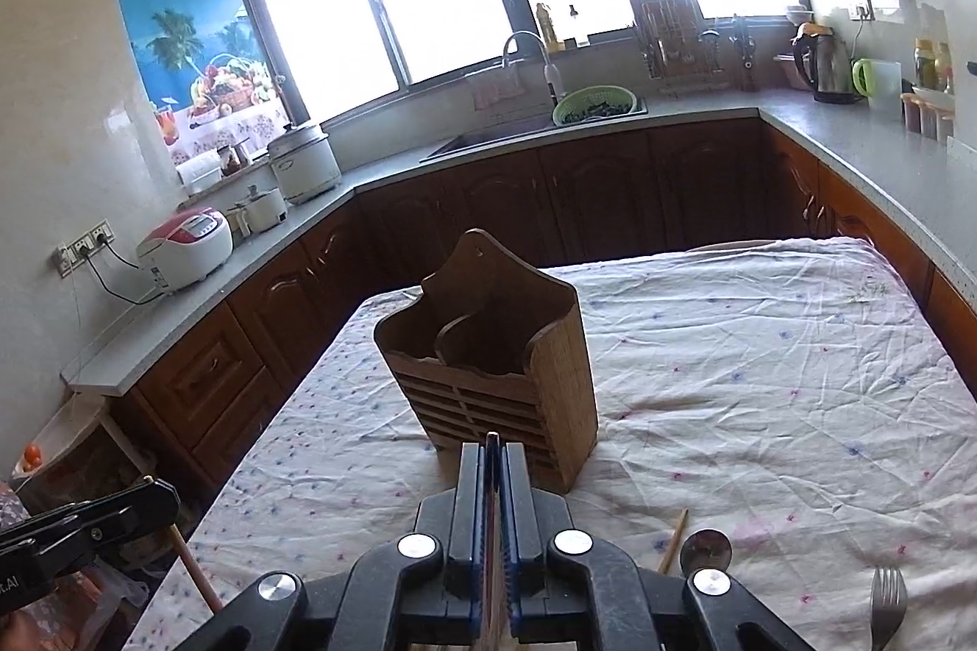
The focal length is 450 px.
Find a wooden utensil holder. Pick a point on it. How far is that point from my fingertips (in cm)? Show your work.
Where the fingertips would meet: pixel (490, 463), depth ≈ 12.9 cm
Wooden utensil holder: pixel (491, 349), depth ≈ 32.9 cm
Ahead = object depth - fingertip depth = 32.9 - 12.9 = 20.0 cm
Right of the fingertips ≈ 0.2 cm
Down from the fingertips ≈ -2.9 cm
Distance = sqrt(ahead^2 + right^2 + down^2) = sqrt(20.0^2 + 0.2^2 + (-2.9)^2) = 20.2 cm
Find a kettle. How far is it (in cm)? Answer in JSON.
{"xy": [822, 61], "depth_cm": 88.8}
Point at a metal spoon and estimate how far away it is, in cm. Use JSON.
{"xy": [707, 549], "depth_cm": 24.3}
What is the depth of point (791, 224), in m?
0.97
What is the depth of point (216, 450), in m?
1.01
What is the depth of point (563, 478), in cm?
32.6
